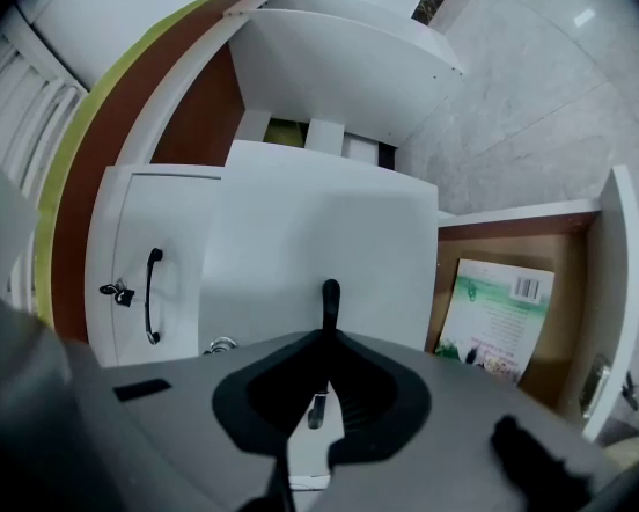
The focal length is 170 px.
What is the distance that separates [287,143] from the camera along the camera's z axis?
0.695 metres

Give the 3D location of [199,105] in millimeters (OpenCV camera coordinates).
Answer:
(-299, -363, 299)

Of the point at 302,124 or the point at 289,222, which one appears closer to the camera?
the point at 289,222

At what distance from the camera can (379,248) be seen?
114 mm

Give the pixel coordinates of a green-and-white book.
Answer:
(497, 319)

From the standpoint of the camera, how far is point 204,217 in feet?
0.581

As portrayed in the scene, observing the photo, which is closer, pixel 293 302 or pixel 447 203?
pixel 293 302

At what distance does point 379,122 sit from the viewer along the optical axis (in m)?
0.580

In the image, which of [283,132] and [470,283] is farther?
[283,132]

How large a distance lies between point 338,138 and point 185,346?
788 millimetres

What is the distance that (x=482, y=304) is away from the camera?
20.0 cm

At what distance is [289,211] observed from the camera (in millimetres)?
118

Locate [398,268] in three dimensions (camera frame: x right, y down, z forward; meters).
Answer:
(0.056, 0.009, 0.117)

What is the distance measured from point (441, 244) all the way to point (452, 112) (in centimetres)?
47.1

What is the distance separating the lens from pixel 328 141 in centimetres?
62.6

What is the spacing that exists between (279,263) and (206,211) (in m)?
0.128

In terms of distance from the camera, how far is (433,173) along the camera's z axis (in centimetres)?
48.3

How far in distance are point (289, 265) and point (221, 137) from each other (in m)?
0.625
